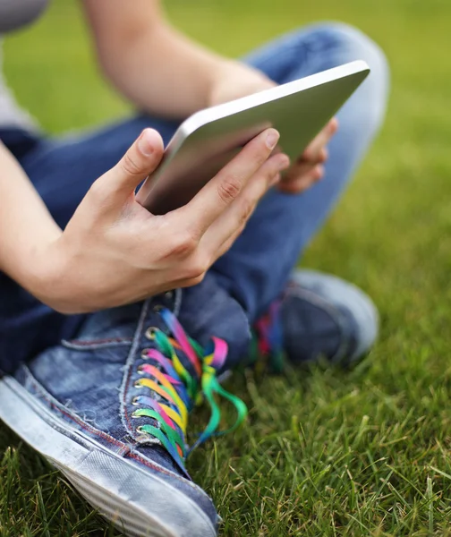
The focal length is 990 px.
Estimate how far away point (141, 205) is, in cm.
72.3
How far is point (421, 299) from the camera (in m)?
1.058
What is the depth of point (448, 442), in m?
0.817
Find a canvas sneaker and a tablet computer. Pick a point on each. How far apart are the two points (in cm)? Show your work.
Canvas sneaker: pixel (318, 321), depth ≈ 96.9 cm
Tablet computer: pixel (243, 126), depth ≈ 70.7 cm
Gap across the image ≈ 17.1 cm
Depth gap = 96.9 - 70.7 = 26.2 cm
Total distance = sqrt(gap across the image^2 + depth gap^2) = sqrt(17.1^2 + 26.2^2) = 31.3 cm
